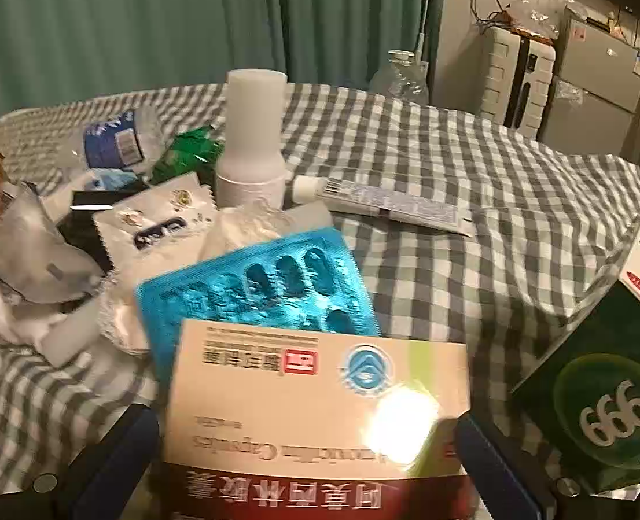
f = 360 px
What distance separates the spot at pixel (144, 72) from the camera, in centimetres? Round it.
106 centimetres
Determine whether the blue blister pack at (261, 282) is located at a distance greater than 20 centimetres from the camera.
nope
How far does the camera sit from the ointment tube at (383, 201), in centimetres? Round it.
22 centimetres
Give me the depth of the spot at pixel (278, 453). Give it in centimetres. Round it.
9 centimetres
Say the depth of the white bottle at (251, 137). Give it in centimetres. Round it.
18 centimetres
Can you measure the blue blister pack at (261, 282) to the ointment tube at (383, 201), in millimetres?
105 millimetres
